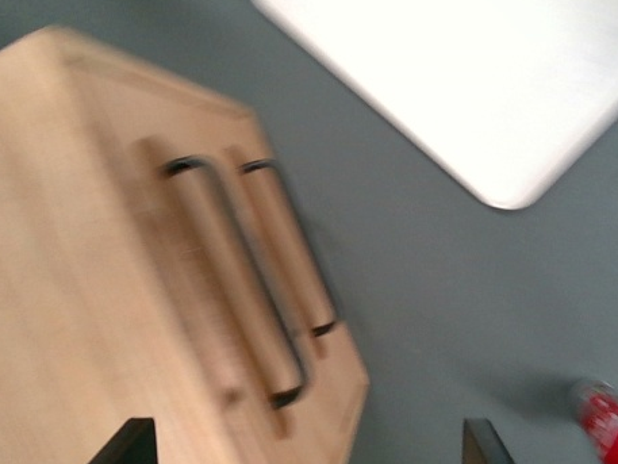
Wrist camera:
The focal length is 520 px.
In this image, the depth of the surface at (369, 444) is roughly 61.4 centimeters.
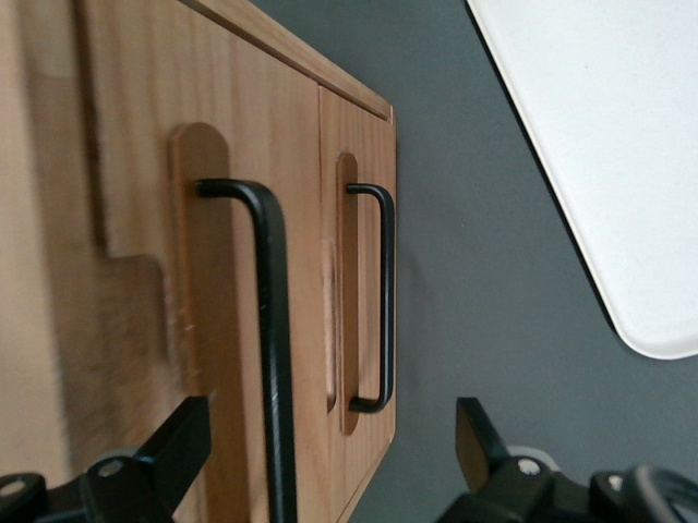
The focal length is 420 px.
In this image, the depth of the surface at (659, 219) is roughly 33.3 centimeters.
